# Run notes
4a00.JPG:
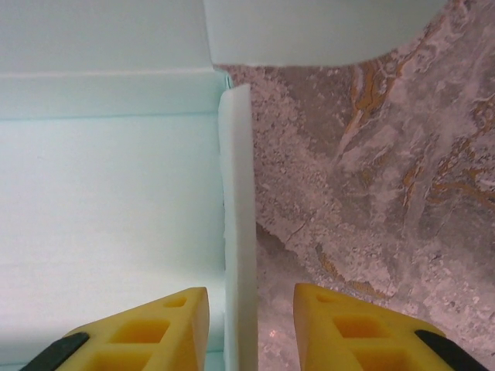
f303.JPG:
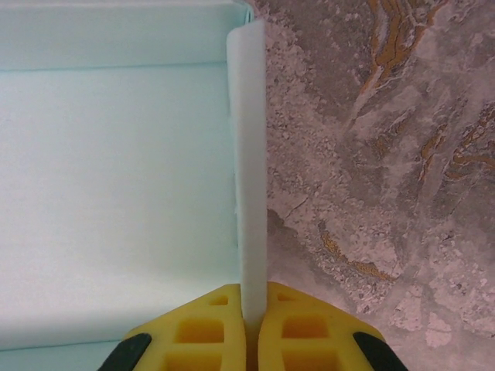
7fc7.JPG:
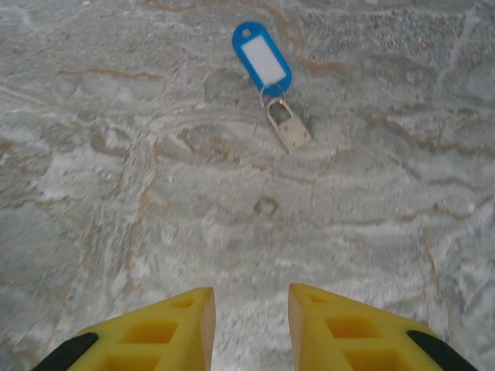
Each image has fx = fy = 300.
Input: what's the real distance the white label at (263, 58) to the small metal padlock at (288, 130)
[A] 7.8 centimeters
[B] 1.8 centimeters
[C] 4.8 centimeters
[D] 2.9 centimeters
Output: C
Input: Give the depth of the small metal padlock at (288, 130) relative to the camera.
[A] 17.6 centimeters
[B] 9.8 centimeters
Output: A
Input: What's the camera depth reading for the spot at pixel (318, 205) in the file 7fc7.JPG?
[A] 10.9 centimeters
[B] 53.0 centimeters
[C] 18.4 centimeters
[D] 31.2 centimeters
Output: C
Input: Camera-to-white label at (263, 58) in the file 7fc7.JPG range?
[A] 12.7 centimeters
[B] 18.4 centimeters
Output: B
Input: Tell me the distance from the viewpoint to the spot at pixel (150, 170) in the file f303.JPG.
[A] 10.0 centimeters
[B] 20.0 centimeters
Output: A
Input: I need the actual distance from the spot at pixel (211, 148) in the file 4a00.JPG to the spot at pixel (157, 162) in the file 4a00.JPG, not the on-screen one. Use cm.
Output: 2.2 centimeters
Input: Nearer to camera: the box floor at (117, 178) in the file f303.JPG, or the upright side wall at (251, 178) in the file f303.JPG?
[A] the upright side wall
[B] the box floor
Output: A
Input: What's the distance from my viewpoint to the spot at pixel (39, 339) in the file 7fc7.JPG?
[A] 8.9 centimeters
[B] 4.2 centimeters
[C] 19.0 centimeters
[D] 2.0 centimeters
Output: C
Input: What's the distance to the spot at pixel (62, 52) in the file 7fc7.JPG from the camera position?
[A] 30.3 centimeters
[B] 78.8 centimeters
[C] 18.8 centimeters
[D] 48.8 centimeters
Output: C
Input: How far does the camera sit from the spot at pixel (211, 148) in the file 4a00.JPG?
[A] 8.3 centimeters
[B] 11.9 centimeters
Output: B
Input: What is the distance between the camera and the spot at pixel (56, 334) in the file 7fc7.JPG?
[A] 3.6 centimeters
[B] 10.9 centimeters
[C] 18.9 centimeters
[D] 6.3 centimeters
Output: C
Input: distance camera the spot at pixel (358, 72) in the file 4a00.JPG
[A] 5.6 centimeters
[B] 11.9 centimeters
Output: B
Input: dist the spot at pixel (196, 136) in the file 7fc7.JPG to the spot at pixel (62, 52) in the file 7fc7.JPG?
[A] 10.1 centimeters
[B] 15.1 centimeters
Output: A
